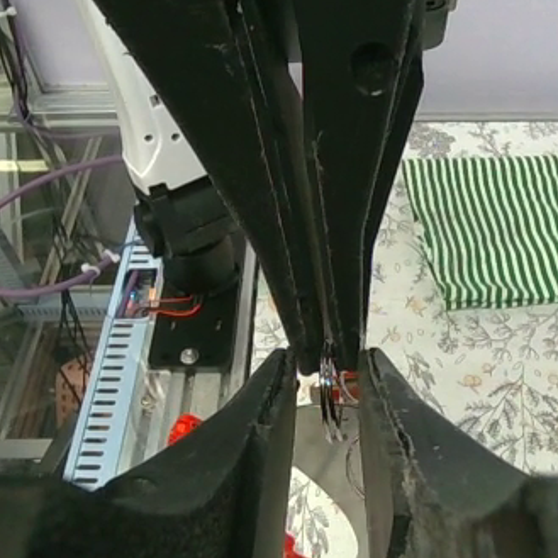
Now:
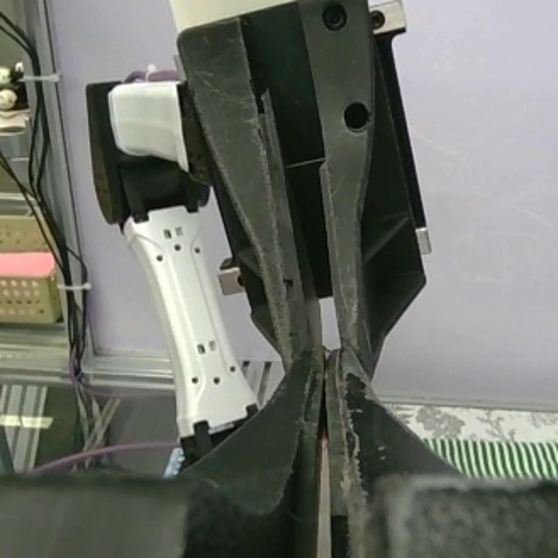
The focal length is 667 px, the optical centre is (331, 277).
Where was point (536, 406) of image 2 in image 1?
[534, 115]
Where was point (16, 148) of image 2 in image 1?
out of view
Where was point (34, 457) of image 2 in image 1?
[3, 207]
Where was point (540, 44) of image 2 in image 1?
out of view
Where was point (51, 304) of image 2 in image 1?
out of view
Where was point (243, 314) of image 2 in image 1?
hidden
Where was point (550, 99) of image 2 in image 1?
out of view
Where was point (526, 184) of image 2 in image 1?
out of view
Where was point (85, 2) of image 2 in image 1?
out of view
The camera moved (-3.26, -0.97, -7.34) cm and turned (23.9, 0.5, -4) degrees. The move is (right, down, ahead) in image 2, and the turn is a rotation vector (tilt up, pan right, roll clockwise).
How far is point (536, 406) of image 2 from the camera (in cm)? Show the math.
In image 1: (534, 115)
Lens distortion: small
With the camera's turn undone = (534, 115) rotated by (-23.9, -0.5, 4) degrees = (527, 412)
Shift in x = 527 - 536 = -9 px, too small to triangulate
Depth by eye: about 87.7 cm
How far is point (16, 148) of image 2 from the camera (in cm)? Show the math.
In image 1: out of view, so can't triangulate
Depth by eye: about 76.0 cm
